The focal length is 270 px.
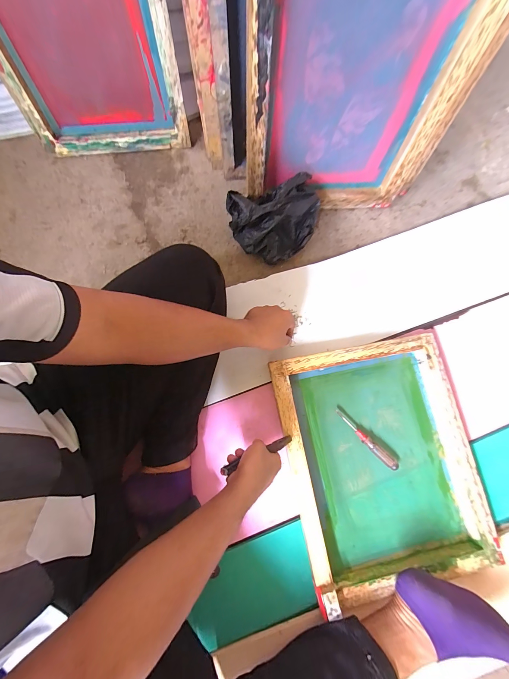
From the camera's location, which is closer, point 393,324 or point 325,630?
point 325,630

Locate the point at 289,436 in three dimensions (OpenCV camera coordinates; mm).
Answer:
(69, 194, 543)

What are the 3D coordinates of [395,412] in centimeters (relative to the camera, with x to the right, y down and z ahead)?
(31.2, 16.1, 59.9)

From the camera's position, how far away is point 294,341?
62.3 cm

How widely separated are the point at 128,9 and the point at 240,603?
1.32 meters

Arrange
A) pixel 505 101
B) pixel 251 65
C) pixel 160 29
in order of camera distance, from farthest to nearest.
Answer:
pixel 505 101 > pixel 160 29 > pixel 251 65

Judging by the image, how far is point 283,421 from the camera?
555 mm

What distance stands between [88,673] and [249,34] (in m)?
0.76

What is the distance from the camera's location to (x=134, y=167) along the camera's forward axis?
2.300 ft

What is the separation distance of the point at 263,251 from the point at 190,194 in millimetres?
261

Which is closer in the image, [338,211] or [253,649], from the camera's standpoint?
[253,649]

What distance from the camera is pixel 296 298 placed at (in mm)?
648

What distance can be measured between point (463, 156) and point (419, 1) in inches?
18.97

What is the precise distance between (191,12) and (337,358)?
640 mm

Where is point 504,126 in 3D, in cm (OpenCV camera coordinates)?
(68.8, -58.6, 74.6)

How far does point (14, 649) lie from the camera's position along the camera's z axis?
0.28 m

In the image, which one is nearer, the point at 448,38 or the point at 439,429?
the point at 448,38

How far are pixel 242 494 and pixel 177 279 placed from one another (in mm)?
376

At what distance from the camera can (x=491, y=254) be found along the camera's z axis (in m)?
0.67

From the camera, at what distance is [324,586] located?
49.5 centimetres

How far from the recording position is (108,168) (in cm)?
68.4

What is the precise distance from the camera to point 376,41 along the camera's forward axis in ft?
1.38

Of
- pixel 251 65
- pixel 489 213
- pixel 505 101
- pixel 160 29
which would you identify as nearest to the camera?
pixel 251 65
